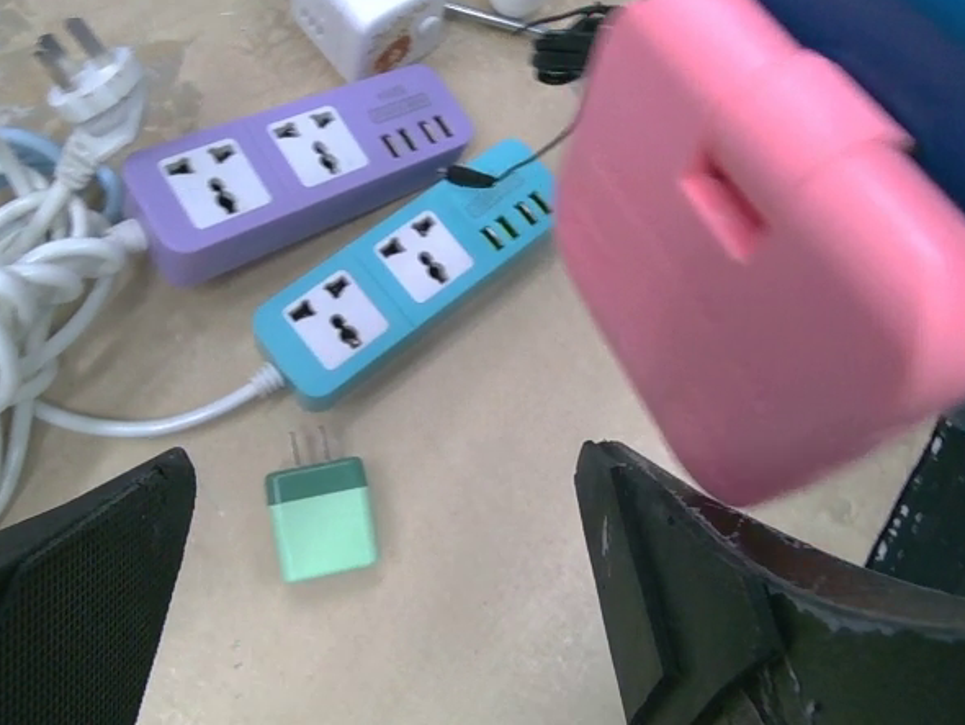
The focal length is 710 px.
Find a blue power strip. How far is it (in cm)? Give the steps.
Position in the image: (396, 279)
Endpoints: (279, 369), (540, 163)
Size in pixels = sqrt((540 - 279)^2 + (369 - 163)^2) = 333 px
True size: about 15.8 cm
Depth = focal length * true size / size in pixels = 710 * 15.8 / 333 = 33.7 cm
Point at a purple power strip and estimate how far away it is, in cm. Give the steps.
Position in the image: (262, 180)
Endpoints: (276, 108), (327, 228)
Size in pixels = sqrt((327 - 276)^2 + (228 - 108)^2) = 130 px
True size: about 5.6 cm
Depth = focal length * true size / size in pixels = 710 * 5.6 / 130 = 30.6 cm
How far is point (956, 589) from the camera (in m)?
0.348
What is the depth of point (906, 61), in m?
0.072
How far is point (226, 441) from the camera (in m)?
0.310
